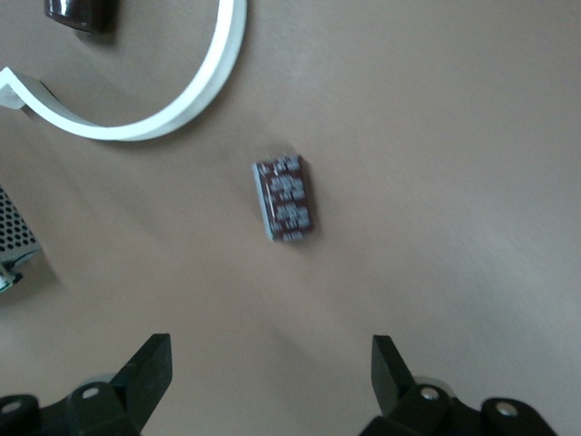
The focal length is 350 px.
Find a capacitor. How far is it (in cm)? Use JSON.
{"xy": [286, 199], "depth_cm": 20.6}
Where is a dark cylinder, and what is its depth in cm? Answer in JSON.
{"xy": [83, 14], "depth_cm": 20.4}
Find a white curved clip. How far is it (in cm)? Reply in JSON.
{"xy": [173, 104], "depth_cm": 20.3}
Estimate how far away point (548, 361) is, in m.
0.228
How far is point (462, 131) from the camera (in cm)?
20.6
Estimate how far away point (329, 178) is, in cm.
22.3
